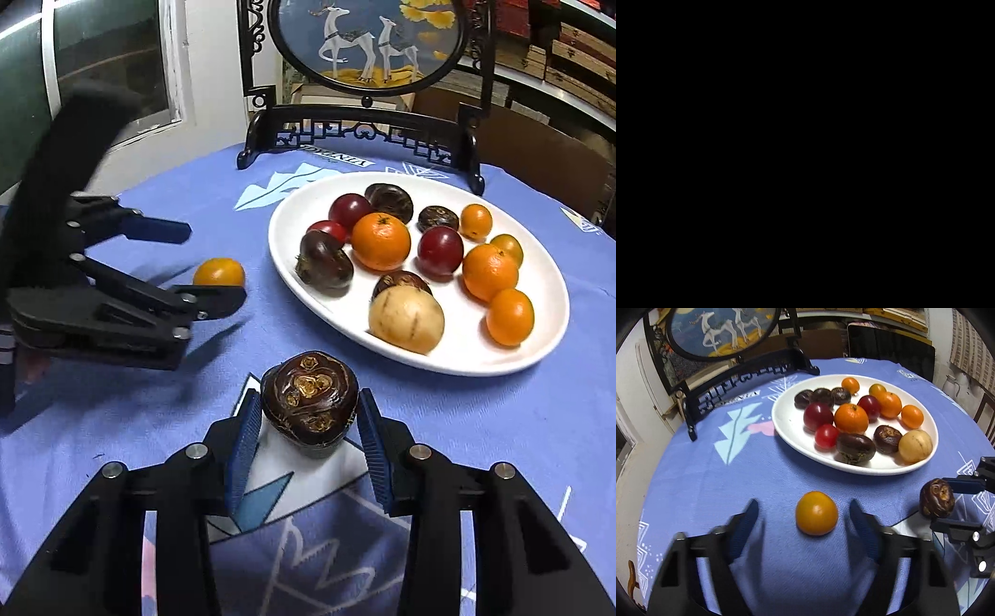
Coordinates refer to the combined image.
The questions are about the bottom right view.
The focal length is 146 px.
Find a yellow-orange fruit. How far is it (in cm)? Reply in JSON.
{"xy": [816, 512], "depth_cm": 10.6}
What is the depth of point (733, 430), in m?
0.242
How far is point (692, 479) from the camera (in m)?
0.184
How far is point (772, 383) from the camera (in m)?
0.368
